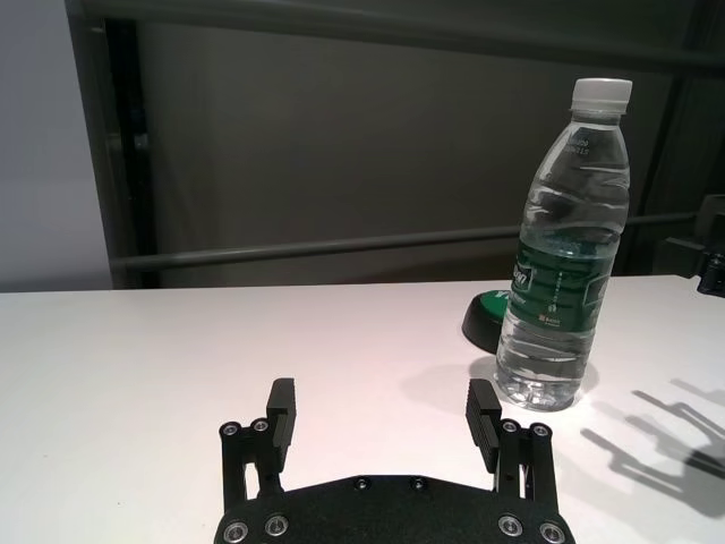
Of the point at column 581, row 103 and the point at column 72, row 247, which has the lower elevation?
the point at column 72, row 247
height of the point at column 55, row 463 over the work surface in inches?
approximately 0.0 inches
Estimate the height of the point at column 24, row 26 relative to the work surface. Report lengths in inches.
approximately 9.5 inches
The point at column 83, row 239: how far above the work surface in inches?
approximately 1.8 inches
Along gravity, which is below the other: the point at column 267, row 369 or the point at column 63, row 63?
the point at column 267, row 369
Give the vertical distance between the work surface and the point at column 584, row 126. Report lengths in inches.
approximately 7.6 inches
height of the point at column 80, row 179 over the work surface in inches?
approximately 4.2 inches
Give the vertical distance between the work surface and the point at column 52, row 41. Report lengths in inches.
approximately 9.1 inches
